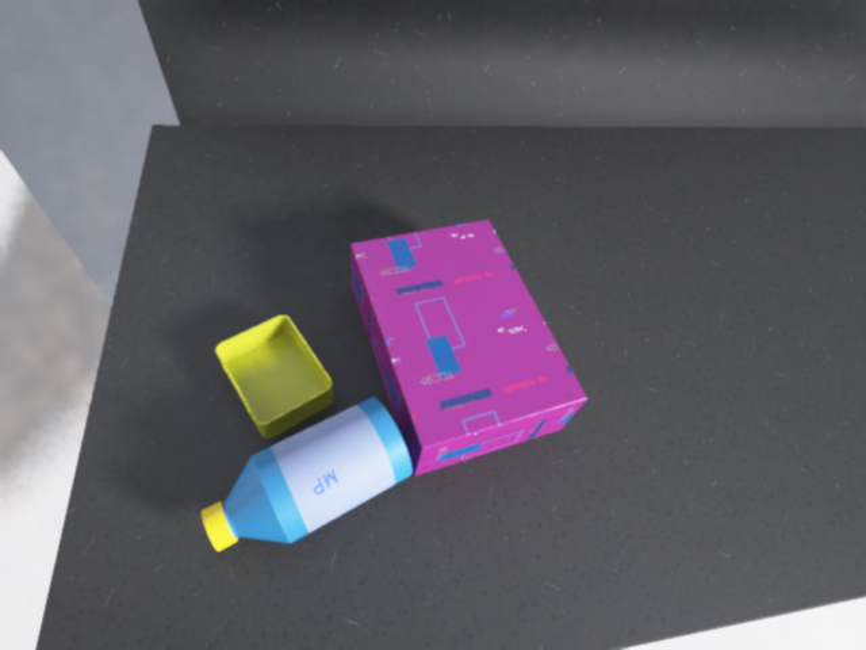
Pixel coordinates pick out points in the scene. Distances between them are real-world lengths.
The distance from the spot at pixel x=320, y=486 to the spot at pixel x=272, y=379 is 141 millimeters.
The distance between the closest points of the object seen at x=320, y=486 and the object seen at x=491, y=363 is 9 millimeters.
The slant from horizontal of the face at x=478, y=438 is 89°.
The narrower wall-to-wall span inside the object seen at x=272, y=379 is 65 millimeters.
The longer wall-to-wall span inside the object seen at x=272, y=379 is 86 millimeters.
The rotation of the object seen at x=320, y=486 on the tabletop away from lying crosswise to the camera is 31°.
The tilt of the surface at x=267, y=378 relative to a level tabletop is 0°.
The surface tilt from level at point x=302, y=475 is 11°.
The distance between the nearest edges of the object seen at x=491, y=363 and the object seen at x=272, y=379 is 47 millimeters.
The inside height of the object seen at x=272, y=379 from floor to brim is 29 millimeters.
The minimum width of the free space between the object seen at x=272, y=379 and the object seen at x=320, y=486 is 23 millimeters.
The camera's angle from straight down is 34°.
